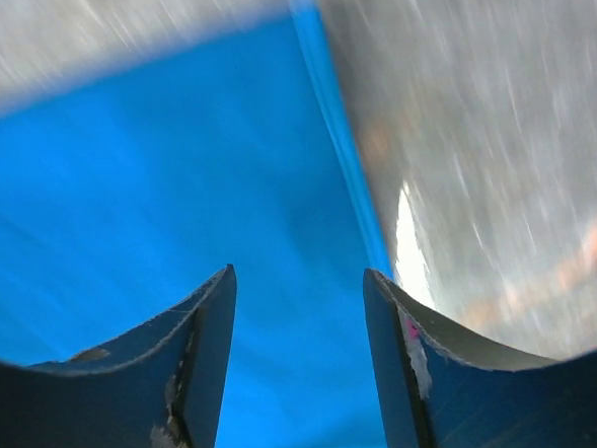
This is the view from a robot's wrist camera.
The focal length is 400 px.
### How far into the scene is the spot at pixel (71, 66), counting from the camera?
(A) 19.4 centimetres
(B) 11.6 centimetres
A

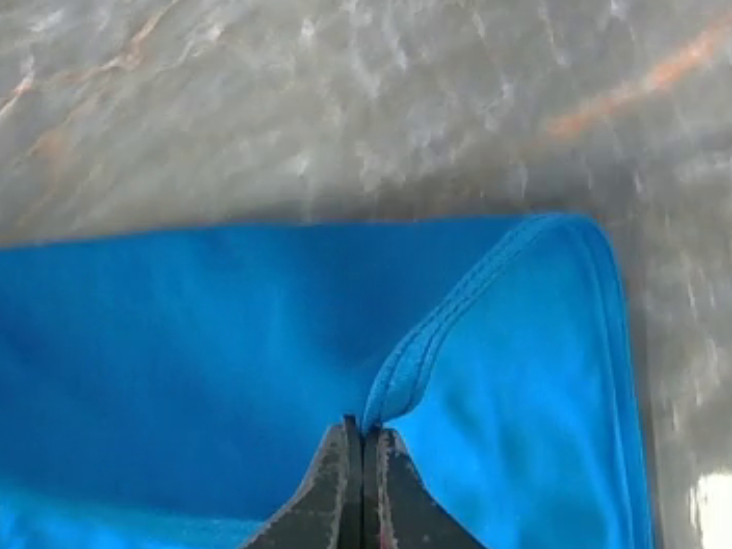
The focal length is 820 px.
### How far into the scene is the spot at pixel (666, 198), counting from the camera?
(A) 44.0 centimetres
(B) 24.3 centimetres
B

